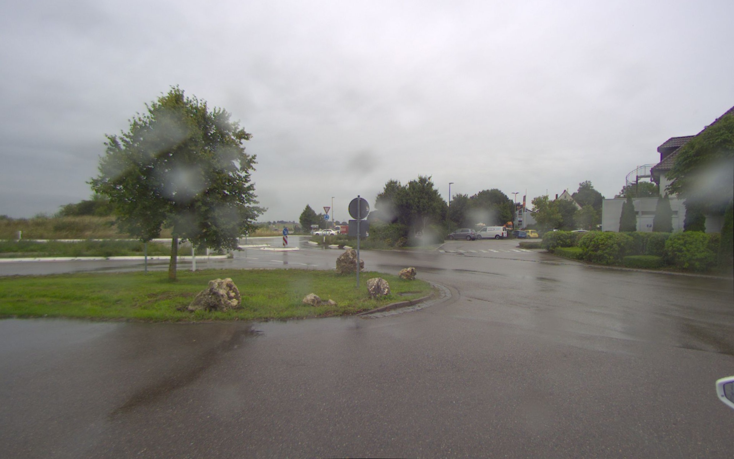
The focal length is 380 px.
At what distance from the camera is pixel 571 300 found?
8.54 meters

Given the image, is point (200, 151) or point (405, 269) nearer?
point (405, 269)

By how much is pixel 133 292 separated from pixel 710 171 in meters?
24.8

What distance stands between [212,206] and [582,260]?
18.9 metres

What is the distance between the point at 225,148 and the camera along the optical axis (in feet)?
38.2

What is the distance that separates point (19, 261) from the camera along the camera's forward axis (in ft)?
66.1

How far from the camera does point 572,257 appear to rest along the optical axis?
21535 millimetres

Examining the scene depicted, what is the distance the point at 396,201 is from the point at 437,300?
1046 inches

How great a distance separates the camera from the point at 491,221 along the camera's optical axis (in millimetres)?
64975

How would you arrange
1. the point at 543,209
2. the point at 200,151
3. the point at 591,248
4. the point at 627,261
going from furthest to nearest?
the point at 543,209, the point at 591,248, the point at 627,261, the point at 200,151

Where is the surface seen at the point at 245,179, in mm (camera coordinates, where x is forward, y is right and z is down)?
(12657, -4184, -1687)

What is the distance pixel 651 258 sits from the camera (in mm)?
18105

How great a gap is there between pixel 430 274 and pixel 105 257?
19.9 metres

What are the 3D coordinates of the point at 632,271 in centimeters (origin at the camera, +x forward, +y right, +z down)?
(1828, 1278, 184)

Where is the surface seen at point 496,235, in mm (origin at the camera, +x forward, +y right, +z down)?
(58356, 19603, 471)

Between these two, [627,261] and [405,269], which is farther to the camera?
[627,261]

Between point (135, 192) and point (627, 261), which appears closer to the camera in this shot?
point (135, 192)

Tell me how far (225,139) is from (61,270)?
11541 millimetres

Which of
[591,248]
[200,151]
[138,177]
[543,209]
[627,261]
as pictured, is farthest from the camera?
[543,209]

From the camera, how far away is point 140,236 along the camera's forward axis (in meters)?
12.0

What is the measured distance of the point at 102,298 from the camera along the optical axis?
728 centimetres

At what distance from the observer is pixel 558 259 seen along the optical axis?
20477 mm

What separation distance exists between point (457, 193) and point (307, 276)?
165 feet
